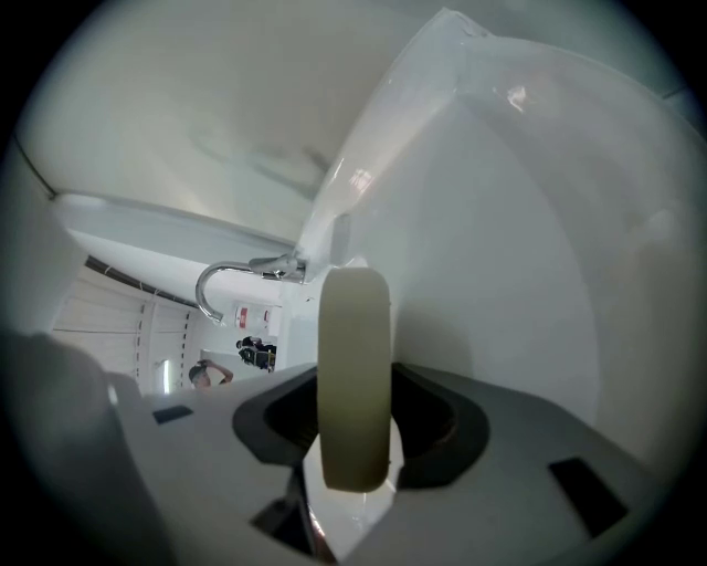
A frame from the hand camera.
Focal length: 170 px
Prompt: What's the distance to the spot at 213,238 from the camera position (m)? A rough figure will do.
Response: 0.54 metres

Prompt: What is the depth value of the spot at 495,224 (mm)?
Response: 69 millimetres

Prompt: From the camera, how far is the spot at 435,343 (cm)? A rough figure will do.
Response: 9 centimetres

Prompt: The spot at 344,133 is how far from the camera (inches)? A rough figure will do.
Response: 10 inches

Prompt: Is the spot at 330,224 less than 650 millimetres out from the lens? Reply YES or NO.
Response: YES

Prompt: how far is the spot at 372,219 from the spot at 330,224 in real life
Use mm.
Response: 114 millimetres

